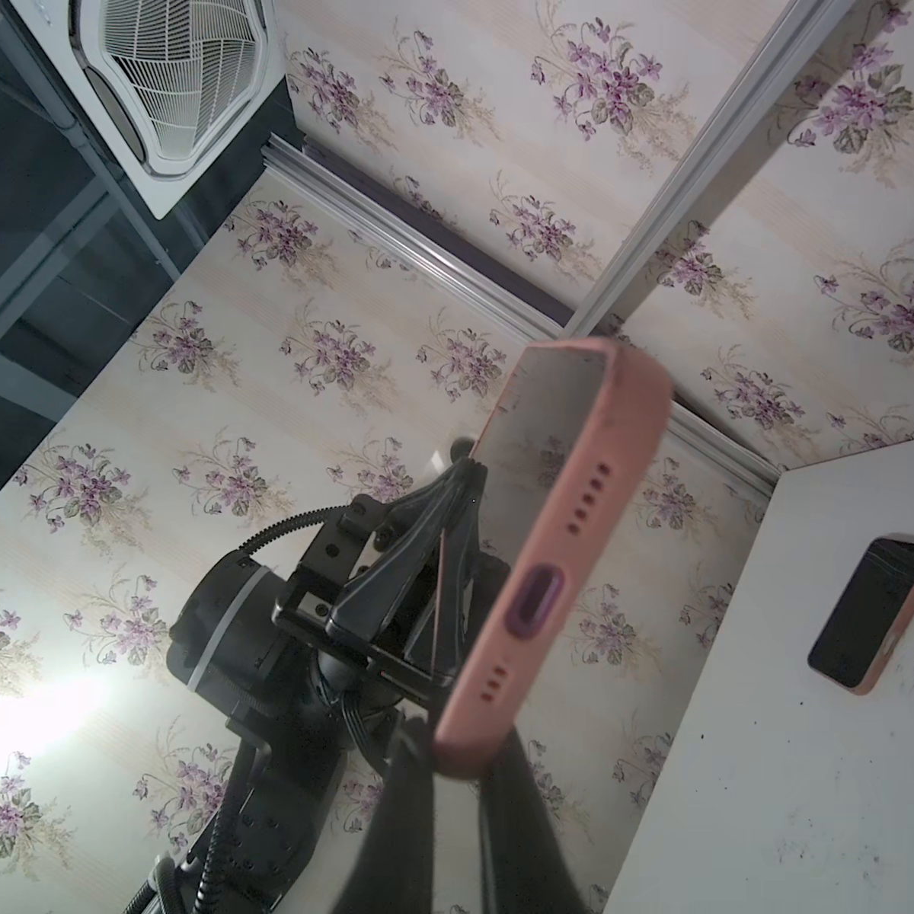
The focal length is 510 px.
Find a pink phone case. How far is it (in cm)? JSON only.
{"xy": [572, 538], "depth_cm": 7.7}
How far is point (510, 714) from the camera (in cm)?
7.8
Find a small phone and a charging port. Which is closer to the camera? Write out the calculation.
Small phone: at (873, 610), depth ≈ 50.1 cm
Charging port: at (532, 602), depth ≈ 7.7 cm
Comparison: 7.7 < 50.1
Closer: charging port
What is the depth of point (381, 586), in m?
0.213
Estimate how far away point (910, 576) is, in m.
0.482
